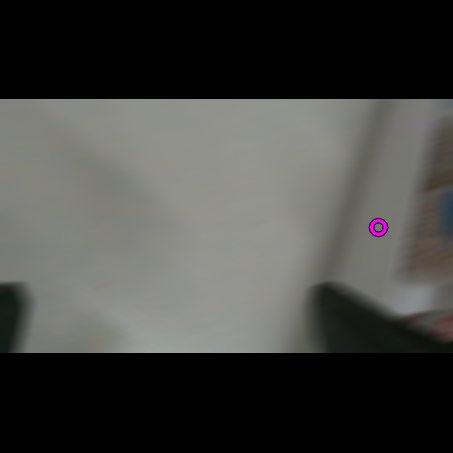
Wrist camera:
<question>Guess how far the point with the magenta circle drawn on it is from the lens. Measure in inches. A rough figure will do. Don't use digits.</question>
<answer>eleven inches</answer>
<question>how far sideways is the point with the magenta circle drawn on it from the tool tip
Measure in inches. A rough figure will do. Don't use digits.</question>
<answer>four inches right</answer>
